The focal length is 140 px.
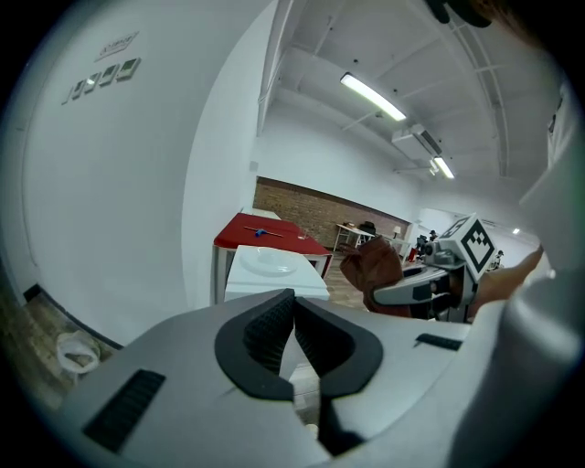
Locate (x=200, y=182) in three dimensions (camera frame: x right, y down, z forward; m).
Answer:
(-0.315, -0.165, 0.408)

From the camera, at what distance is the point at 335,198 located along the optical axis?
3117mm

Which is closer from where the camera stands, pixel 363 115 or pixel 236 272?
pixel 236 272

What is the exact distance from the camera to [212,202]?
59.7cm

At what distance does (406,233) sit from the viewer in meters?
4.075

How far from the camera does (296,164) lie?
2.670 meters

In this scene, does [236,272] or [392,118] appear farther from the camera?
[392,118]

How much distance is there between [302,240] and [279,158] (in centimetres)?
210.2

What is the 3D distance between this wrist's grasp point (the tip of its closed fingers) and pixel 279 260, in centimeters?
33.7

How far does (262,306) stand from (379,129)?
12.098 feet

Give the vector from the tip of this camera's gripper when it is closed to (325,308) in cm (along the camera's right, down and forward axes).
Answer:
(1.4, -0.2, -2.7)

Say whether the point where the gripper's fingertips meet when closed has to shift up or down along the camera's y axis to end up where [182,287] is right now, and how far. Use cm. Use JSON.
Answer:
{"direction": "down", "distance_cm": 13.6}

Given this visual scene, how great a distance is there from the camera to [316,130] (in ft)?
8.413

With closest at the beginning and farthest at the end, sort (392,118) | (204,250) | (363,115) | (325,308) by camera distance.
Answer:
(325,308) → (204,250) → (392,118) → (363,115)

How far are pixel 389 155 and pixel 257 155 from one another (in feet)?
11.547

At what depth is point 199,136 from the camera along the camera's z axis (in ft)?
0.998

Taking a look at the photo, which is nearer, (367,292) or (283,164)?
(367,292)

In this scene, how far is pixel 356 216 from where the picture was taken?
11.094 feet

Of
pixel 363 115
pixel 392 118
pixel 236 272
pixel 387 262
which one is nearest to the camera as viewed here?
pixel 387 262

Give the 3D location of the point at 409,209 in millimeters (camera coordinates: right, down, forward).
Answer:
(3891, -687, 3748)

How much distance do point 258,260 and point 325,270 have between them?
742 millimetres

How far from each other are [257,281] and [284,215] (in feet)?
8.801

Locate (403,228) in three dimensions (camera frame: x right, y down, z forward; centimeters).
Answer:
(378.0, -5.0, 396.8)

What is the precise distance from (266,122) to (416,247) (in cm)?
596.0

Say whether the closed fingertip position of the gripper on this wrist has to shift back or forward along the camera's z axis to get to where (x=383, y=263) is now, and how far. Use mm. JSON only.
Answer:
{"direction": "forward", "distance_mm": 52}

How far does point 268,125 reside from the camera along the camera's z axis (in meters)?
2.336

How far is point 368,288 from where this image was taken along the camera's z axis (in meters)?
0.166
